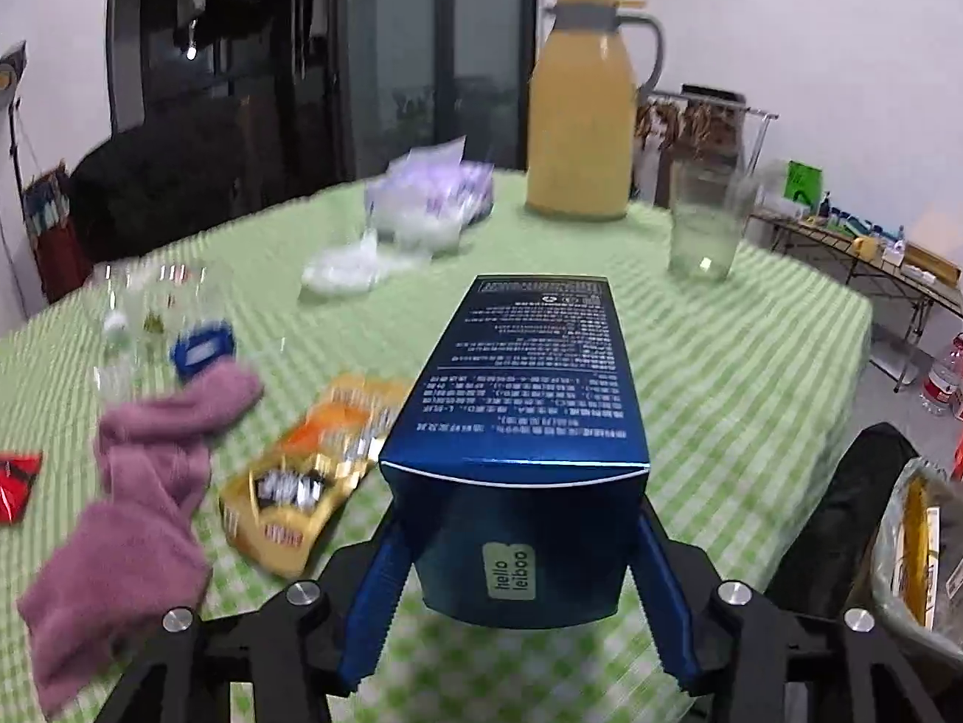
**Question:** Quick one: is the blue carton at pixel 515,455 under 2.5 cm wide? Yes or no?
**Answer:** no

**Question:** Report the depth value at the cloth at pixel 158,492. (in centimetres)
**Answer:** 14.9 cm

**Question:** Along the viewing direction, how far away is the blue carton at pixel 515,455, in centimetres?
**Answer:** 9.0 cm

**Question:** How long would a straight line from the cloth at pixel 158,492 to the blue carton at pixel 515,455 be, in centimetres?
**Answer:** 17.0 cm

